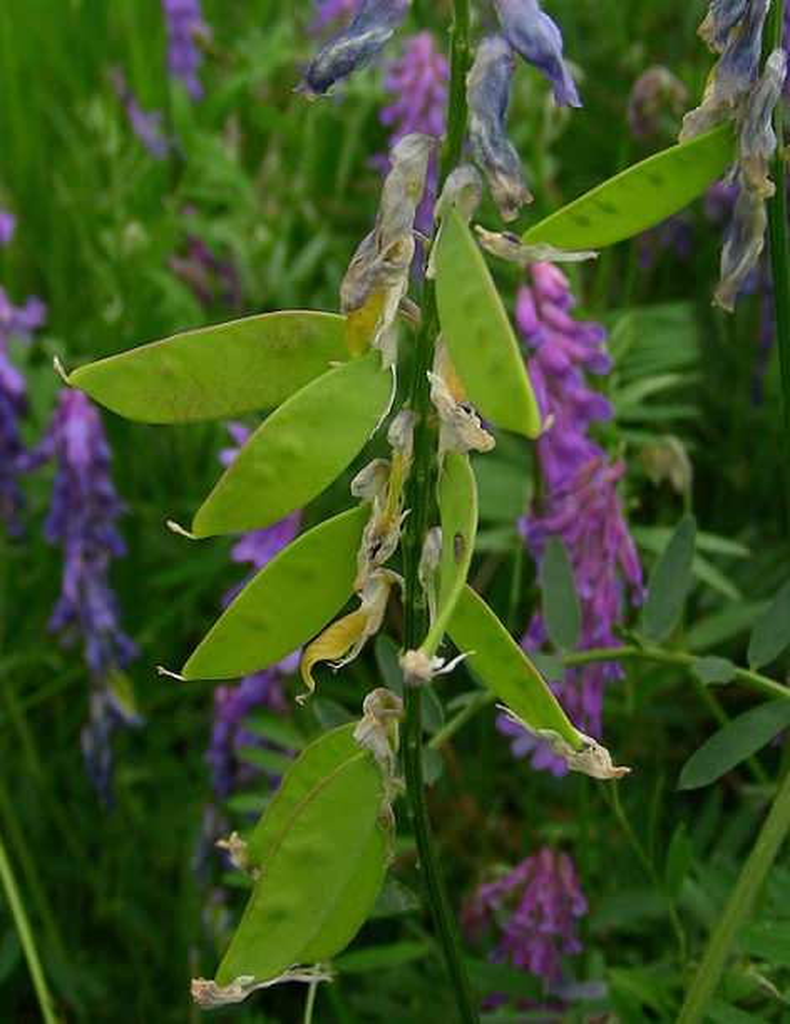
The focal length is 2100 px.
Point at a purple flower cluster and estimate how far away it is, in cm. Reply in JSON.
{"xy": [573, 494], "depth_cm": 26.2}
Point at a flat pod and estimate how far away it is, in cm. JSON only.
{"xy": [216, 368], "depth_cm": 18.0}
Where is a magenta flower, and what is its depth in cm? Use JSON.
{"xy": [529, 914], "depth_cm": 26.8}
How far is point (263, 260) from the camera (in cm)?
37.4
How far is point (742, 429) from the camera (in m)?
0.384
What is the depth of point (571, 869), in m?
0.271
